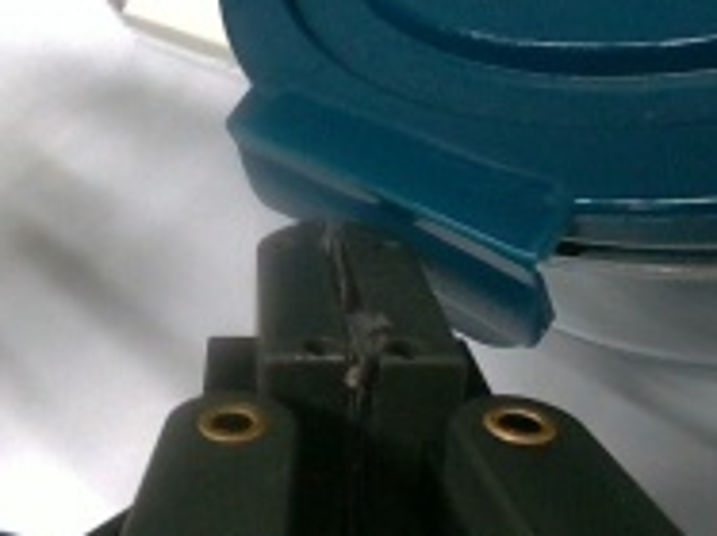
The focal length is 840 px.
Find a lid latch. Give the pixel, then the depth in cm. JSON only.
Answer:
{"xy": [404, 201], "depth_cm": 10.1}

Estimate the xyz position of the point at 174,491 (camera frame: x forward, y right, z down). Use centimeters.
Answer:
(6.3, -1.4, 1.7)

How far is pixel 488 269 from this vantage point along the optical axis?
0.10 m

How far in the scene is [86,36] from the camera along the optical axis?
0.30 meters

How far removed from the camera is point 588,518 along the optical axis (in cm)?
6.5

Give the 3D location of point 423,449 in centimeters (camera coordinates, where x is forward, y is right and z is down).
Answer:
(8.2, 0.6, 1.7)

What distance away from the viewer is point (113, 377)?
0.20 m

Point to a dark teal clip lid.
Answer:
(676, 9)

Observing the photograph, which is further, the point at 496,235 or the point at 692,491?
the point at 692,491

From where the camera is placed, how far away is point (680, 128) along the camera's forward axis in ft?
0.36

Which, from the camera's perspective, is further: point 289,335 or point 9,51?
point 9,51

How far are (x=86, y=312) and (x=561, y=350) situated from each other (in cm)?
12.5

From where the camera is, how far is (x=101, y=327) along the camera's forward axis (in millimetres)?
216

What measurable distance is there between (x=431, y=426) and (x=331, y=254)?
0.090 feet

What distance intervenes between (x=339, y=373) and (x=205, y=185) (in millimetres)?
162

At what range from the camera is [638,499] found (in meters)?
0.07

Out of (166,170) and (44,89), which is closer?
(166,170)

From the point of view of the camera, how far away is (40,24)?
0.32m

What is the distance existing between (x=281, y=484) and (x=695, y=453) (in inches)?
4.15
